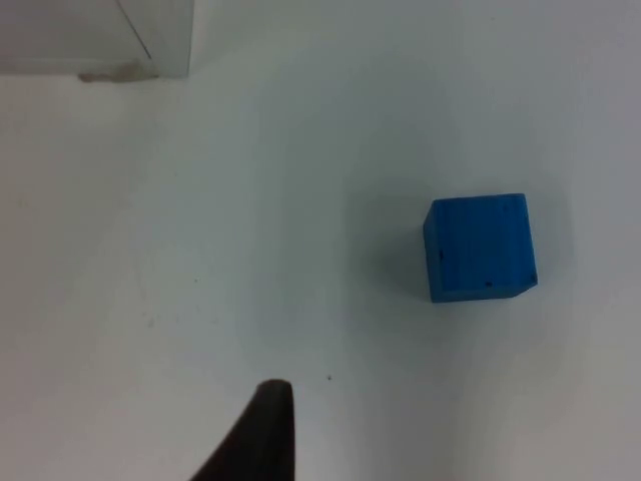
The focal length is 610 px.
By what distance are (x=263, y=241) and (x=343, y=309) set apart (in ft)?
0.212

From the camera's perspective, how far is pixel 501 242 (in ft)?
1.040

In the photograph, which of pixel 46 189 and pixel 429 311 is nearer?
pixel 429 311

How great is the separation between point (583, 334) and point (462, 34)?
20.1 cm

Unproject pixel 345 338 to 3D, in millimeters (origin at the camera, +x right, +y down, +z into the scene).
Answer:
(15, 48, 362)

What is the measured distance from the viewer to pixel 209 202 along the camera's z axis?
38.3 centimetres

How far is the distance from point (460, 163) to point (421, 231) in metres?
0.050

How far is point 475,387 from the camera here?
1.158ft

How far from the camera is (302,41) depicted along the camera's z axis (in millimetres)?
401

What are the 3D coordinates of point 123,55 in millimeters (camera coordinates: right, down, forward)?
(-119, -124, 376)

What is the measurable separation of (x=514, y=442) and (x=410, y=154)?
0.180m

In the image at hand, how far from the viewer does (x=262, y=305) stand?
1.208ft

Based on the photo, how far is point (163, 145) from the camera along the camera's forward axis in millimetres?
392

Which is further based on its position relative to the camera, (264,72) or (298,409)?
(264,72)

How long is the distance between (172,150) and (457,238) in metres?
0.190

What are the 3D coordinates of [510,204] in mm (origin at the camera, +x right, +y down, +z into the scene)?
(100, -28, 321)

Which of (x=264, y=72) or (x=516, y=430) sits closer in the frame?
(x=516, y=430)

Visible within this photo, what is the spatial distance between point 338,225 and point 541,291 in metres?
0.126

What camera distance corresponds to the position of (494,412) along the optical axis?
0.350 metres

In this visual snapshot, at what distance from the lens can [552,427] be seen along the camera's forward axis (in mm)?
347

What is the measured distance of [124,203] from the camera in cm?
38.5
